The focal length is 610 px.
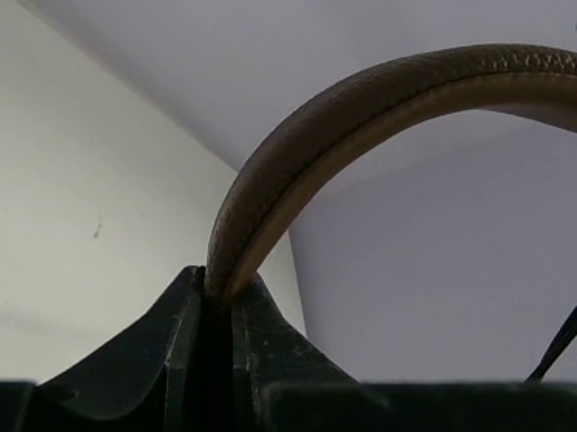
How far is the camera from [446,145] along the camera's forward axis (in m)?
0.90

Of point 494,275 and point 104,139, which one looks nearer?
point 104,139

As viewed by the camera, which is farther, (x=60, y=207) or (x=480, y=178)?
(x=480, y=178)

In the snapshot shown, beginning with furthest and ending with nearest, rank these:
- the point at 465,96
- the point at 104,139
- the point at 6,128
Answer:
the point at 104,139, the point at 6,128, the point at 465,96

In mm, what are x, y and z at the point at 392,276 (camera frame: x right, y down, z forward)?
(148, 88, 883)

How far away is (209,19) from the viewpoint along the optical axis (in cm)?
60.2

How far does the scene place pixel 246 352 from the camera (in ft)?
0.29

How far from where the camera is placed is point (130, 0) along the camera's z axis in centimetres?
56.3

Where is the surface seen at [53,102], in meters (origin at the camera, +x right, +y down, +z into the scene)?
(-0.204, -0.098, 0.509)

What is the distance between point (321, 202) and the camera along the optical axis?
0.97 m

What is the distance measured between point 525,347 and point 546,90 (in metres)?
0.73

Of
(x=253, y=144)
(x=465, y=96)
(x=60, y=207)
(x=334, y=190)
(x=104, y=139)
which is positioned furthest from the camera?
(x=334, y=190)

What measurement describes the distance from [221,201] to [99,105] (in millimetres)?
232

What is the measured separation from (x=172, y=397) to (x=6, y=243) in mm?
378

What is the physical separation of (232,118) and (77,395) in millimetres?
699

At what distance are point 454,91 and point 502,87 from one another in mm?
10

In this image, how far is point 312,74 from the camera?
70.7cm

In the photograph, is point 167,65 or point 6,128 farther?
point 167,65

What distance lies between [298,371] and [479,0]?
0.65 m

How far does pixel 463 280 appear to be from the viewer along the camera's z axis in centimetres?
84.0

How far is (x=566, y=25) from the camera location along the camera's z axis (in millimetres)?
708

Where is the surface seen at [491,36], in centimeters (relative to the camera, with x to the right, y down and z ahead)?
(22.9, -20.4, 70.1)

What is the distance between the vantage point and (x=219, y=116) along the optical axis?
745 millimetres
